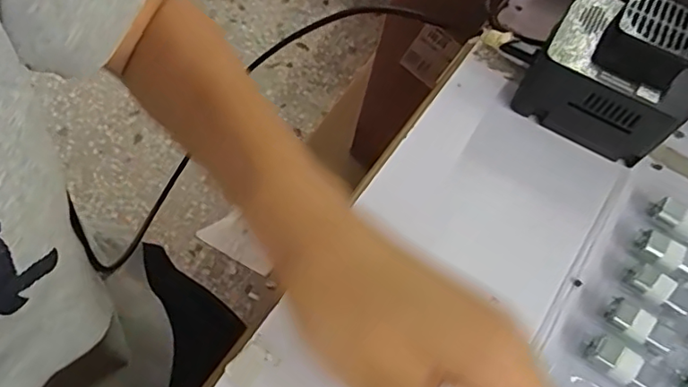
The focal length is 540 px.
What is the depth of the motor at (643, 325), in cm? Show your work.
Edges: (607, 306), (673, 346)
Physical span ≈ 3.7 cm
Apparent span = √((673 − 607)² + (346 − 306)²) = 77 px
Distance from the camera = focal length × physical span ÷ apparent span = 540 × 3.7 ÷ 77 = 25.9 cm
